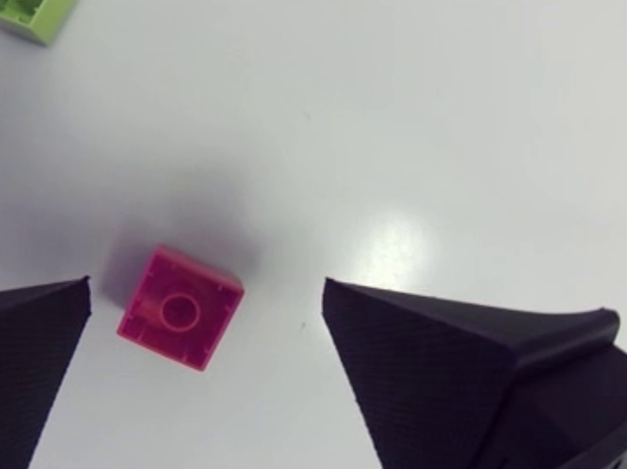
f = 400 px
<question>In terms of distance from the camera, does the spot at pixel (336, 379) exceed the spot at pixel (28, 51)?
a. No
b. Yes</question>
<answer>b</answer>
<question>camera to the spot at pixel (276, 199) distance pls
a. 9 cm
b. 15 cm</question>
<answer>b</answer>
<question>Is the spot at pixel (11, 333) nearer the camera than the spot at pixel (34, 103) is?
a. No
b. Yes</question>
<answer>b</answer>
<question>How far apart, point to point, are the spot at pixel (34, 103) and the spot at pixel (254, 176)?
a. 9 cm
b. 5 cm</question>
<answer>a</answer>
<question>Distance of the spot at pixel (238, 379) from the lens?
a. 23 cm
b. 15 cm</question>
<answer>b</answer>
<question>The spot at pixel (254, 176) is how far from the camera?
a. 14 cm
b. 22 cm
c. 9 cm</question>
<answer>a</answer>
